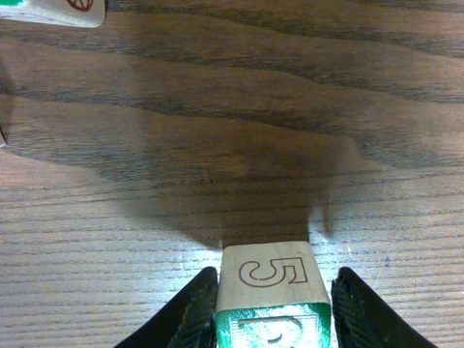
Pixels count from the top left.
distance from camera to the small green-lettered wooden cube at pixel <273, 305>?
about 7.9 centimeters

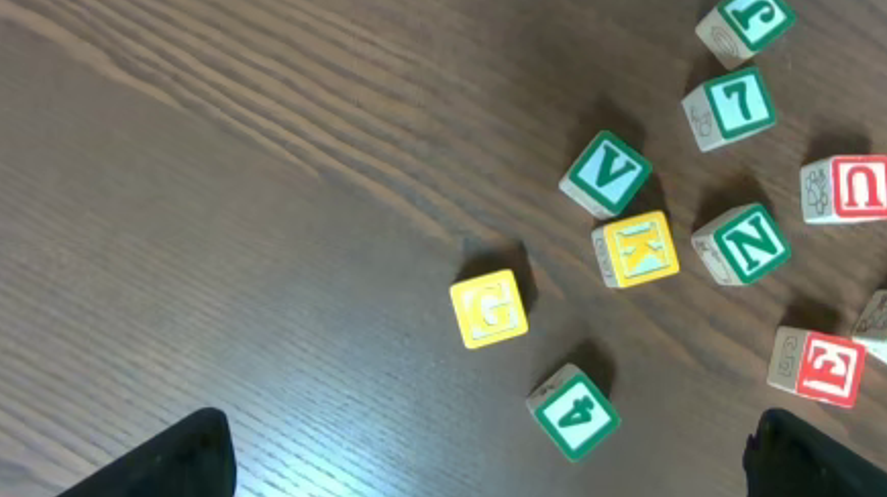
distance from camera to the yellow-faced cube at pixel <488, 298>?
about 30.4 centimeters

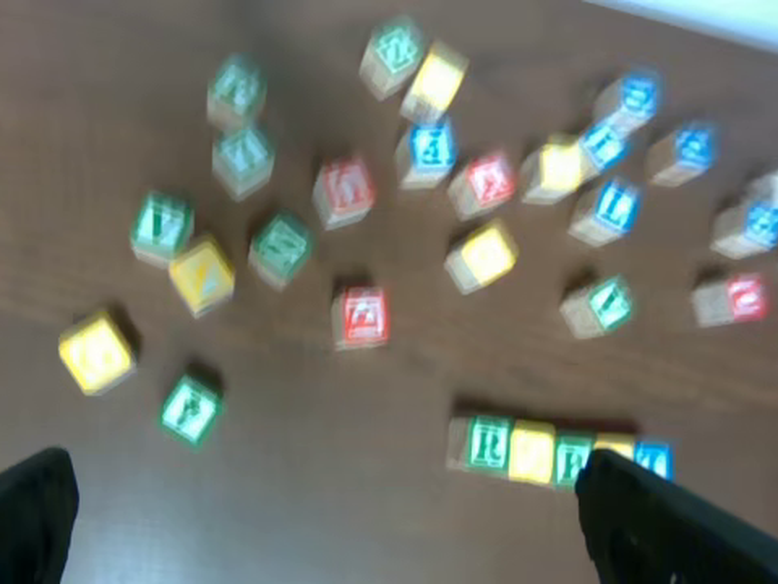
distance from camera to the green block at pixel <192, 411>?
about 30.4 centimeters

